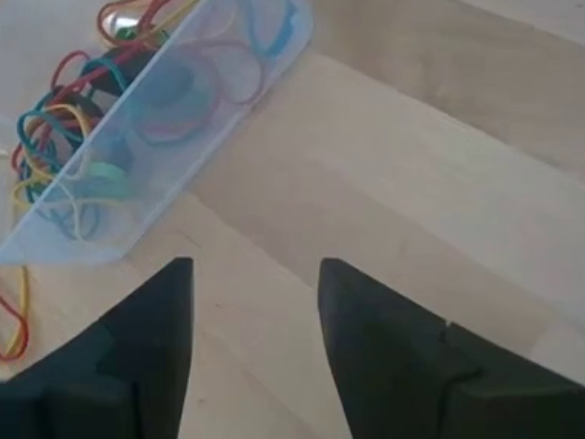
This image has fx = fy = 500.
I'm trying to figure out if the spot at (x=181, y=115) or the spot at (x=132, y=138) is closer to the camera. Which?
spot at (x=132, y=138)
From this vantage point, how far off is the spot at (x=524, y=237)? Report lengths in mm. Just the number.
204
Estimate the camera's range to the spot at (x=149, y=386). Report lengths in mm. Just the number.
60
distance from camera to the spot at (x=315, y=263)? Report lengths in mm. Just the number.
224
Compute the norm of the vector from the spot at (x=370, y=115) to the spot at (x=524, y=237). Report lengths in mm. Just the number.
79
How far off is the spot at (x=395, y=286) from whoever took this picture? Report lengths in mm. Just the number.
213
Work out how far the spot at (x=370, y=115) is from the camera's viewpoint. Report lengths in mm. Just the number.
232
